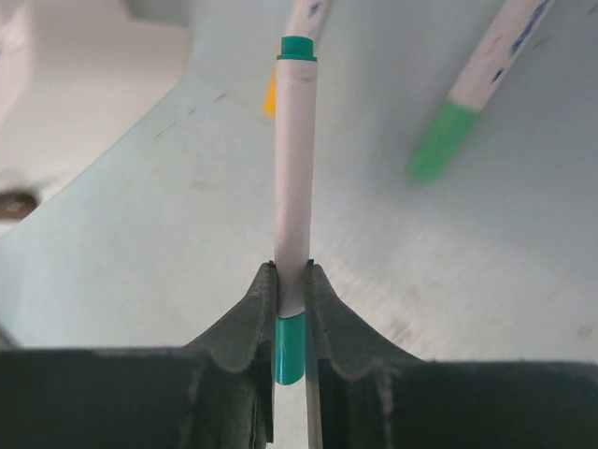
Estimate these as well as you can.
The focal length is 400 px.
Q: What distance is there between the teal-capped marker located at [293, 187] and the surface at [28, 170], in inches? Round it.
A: 6 in.
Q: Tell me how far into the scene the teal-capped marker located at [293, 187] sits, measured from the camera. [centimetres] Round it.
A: 13 cm.
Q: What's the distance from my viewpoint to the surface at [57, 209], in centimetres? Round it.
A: 27 cm.
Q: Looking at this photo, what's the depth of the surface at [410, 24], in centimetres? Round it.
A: 15 cm.
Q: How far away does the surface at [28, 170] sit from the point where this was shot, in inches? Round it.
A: 8 in.
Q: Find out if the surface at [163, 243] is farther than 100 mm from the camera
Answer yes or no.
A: Yes.
